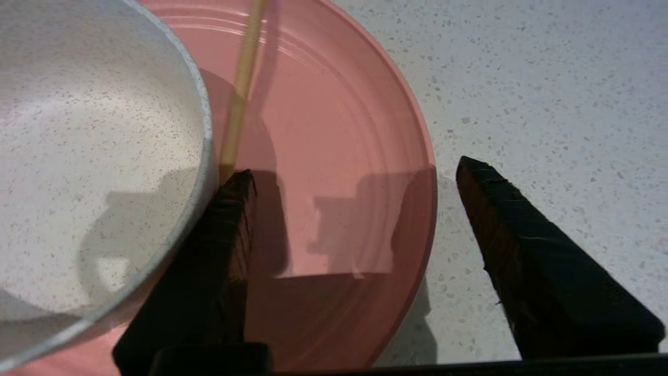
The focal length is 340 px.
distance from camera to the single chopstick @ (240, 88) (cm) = 16.3
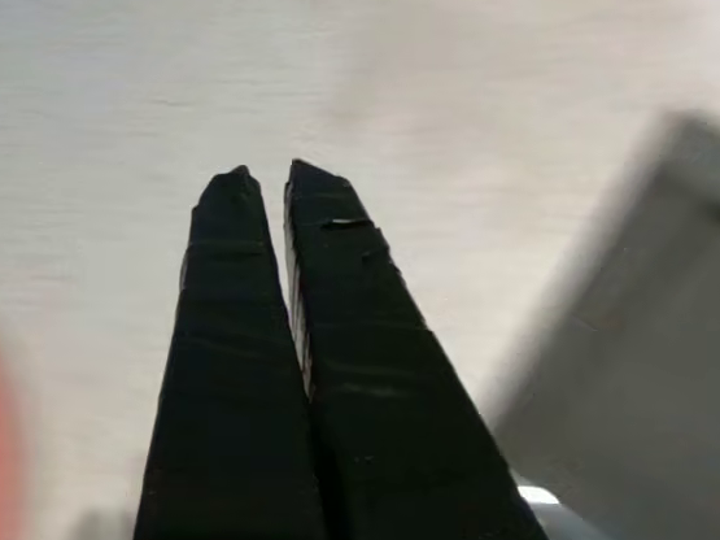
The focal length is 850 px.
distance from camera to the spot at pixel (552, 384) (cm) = 32.1
